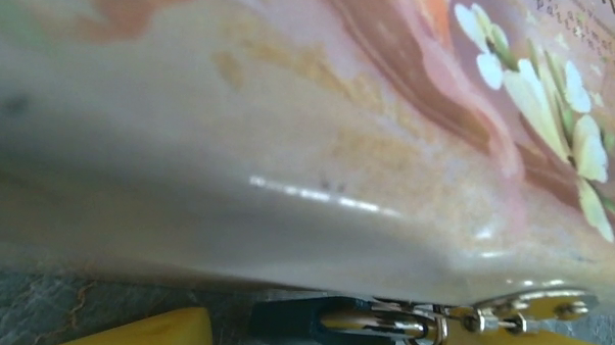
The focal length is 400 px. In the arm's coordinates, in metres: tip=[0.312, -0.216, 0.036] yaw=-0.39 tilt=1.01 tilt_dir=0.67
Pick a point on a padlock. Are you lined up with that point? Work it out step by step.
Padlock: pixel (308, 324)
Going straight down, the gripper lands at: (327, 326)
Gap right in the picture ≈ -0.011 m
Gap up in the picture ≈ 0.000 m
Picture right, in the arm's axes = (cos(yaw), sin(yaw)) = (cos(-0.39), sin(-0.39)) = (0.925, -0.380)
Picture up, in the arm's axes = (-sin(yaw), cos(yaw)) = (0.380, 0.925)
Move = gap right × picture right + gap up × picture up = -0.011 × (0.925, -0.380) + 0.000 × (0.380, 0.925) = (-0.010, 0.004) m
Target = tip + move = (0.312, -0.216) + (-0.010, 0.004) = (0.302, -0.212) m
Length of the move = √((-0.010)² + 0.004²) = 0.011 m
Lined up (within 0.02 m)? 0.011 < 0.02, so yes
